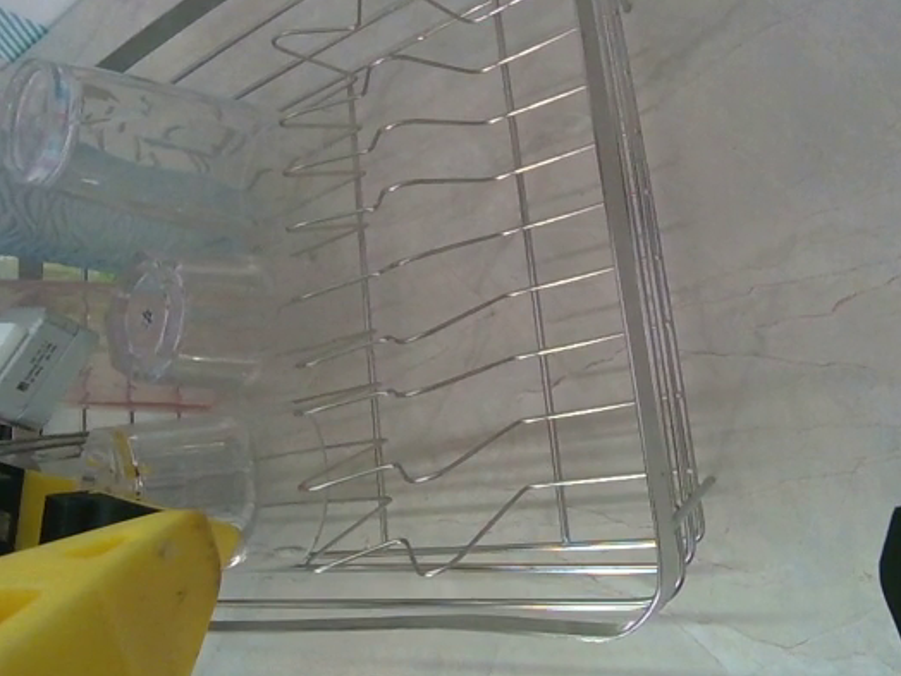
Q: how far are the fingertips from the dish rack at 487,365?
approx. 27.2 cm
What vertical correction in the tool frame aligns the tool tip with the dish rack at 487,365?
12.4 cm down
